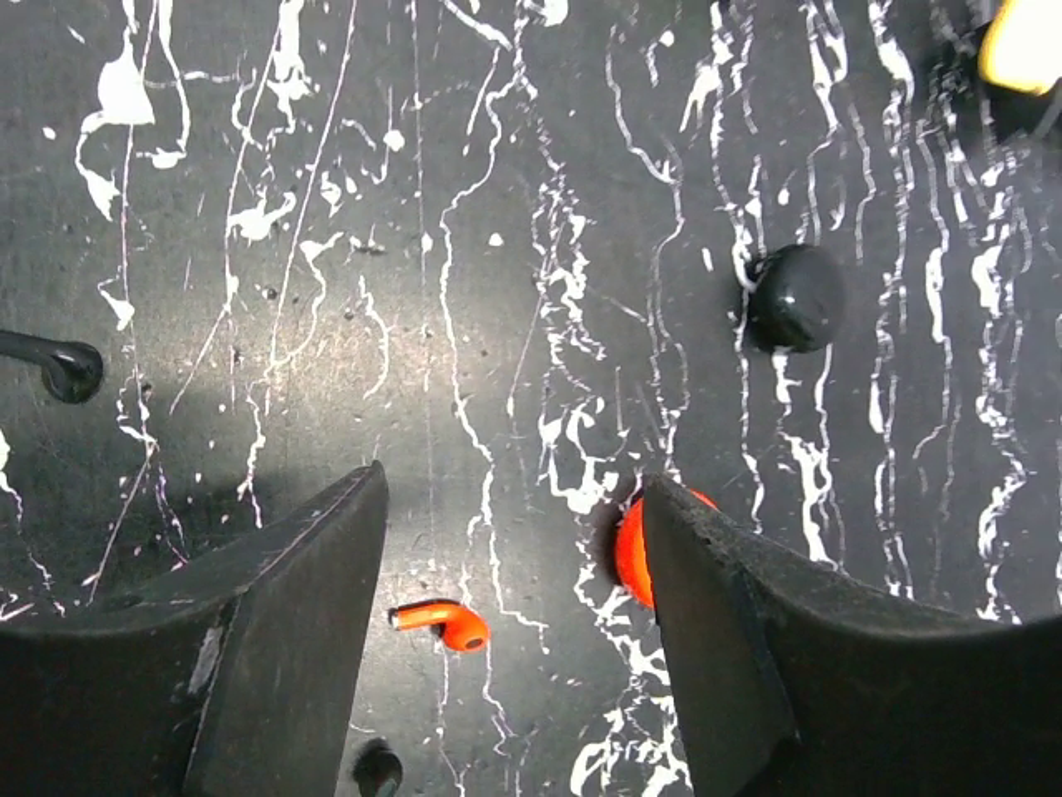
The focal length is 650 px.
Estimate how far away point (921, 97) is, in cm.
35.8
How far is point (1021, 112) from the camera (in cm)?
36.9
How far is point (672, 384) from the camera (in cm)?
27.7
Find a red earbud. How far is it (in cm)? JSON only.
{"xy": [467, 631], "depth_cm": 21.9}
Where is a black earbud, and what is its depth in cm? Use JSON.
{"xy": [72, 366], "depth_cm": 17.2}
